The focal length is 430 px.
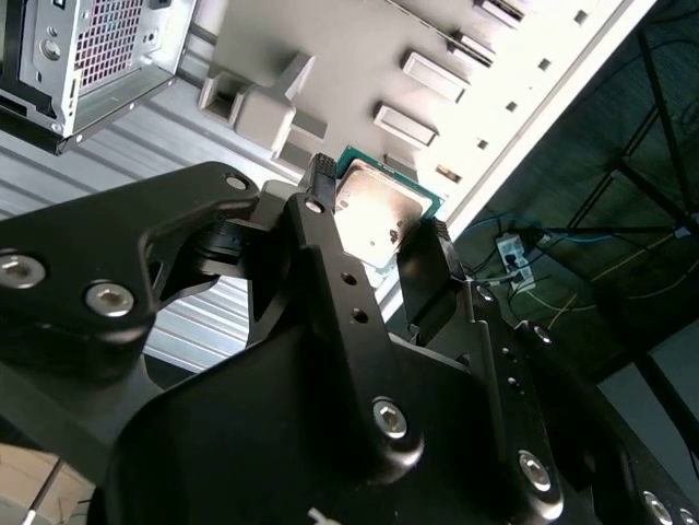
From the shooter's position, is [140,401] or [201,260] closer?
[140,401]

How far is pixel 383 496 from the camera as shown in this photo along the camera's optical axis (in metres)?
0.06

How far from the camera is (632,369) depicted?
5.309 feet

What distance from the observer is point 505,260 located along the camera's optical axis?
1.44 m

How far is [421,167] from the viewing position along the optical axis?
40.7 centimetres

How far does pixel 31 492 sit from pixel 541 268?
4.961ft

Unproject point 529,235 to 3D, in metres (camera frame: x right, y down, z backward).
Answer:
(0.582, -0.079, -1.384)

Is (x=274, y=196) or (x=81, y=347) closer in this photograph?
(x=81, y=347)

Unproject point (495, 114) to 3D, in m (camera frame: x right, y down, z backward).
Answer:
(0.131, -0.130, -0.383)

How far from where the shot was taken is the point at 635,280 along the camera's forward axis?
1486 mm

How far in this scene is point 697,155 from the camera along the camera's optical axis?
122.0 centimetres

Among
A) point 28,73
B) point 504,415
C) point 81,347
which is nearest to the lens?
point 81,347

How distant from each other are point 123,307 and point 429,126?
0.36 m

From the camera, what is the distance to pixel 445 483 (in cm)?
6.9

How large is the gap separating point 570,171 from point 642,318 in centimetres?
71.8

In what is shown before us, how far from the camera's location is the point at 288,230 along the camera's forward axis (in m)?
0.10

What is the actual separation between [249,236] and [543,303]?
1.63 m

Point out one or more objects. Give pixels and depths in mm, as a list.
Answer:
- grey parts tray (328,43): 349 mm
- cpu (377,214): 149 mm
